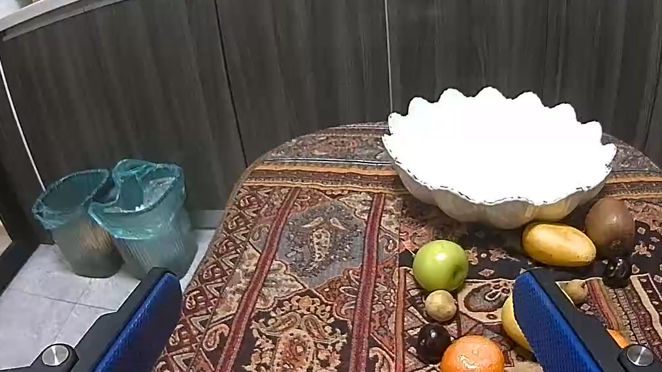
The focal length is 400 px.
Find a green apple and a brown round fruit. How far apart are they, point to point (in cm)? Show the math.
Green apple: pixel (441, 262), depth ≈ 32.3 cm
Brown round fruit: pixel (607, 224), depth ≈ 32.5 cm
Gap in the image plane ≈ 17.3 cm
Depth gap = 32.5 - 32.3 = 0.2 cm
Straight-line distance = √(gap in the image plane² + depth gap²) = √(17.3² + 0.2²) = 17.3 cm
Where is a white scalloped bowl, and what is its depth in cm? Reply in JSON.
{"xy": [491, 158], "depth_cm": 52.3}
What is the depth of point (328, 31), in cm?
90.8
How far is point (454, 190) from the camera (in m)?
0.36
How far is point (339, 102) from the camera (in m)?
0.99
